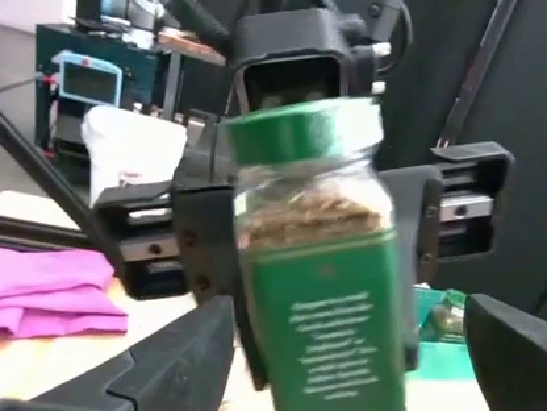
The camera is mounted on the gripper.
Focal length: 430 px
Prompt: If you cropped rows off the bottom of the photo one at a time, which of the green lid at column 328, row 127 or the green-lidded jar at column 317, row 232 would disappear first?
Options: the green lid | the green-lidded jar
Response: the green-lidded jar

Prompt: With a gradient filter shading the lower part of the frame, which of the green-lidded jar or the green lid receives heavier shading?
Options: the green lid | the green-lidded jar
Response: the green-lidded jar

